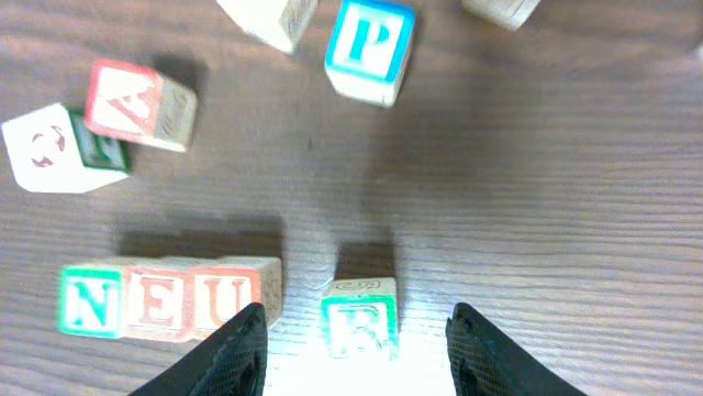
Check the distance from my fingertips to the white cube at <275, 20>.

about 0.122 m

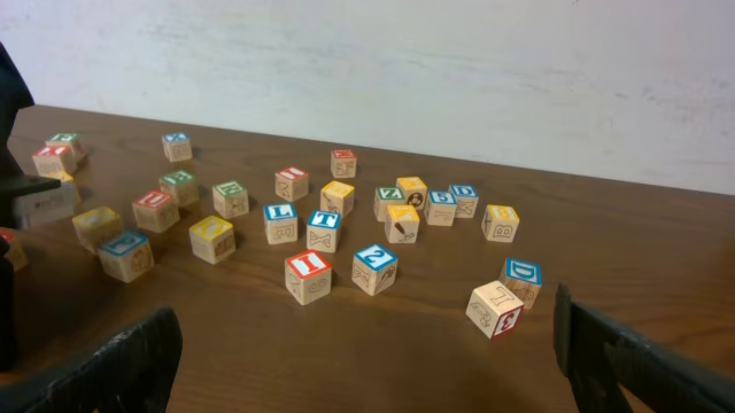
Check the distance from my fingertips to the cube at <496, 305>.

about 0.233 m

